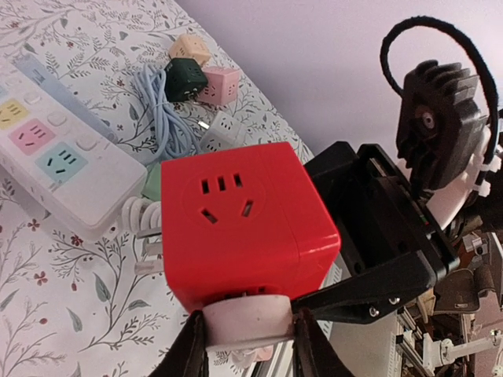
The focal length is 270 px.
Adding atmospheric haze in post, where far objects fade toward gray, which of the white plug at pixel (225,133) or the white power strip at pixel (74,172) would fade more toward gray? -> The white plug.
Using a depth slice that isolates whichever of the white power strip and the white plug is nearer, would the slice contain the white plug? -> No.
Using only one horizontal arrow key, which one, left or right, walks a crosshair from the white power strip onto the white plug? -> Right.
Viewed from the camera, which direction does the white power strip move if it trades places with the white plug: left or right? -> Right.
